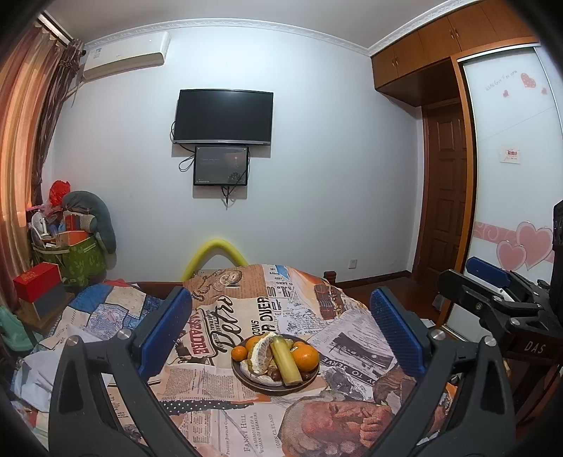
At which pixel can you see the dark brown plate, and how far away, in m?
<266, 389>, 0.33 metres
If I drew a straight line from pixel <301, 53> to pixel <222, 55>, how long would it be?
Roughly 0.71 metres
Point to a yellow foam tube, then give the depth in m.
<216, 243>, 1.59 metres
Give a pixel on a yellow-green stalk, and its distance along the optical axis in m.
<287, 360>, 0.37 metres
